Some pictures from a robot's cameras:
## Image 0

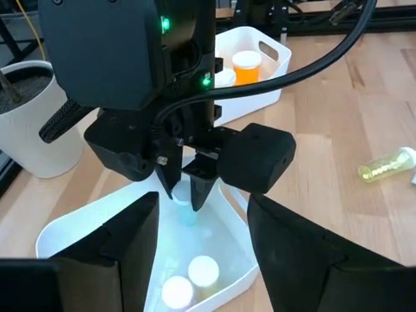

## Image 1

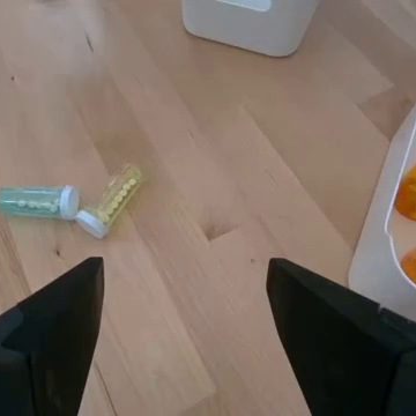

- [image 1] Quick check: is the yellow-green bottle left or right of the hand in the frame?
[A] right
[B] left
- [B] left
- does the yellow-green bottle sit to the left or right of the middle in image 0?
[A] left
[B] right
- [B] right
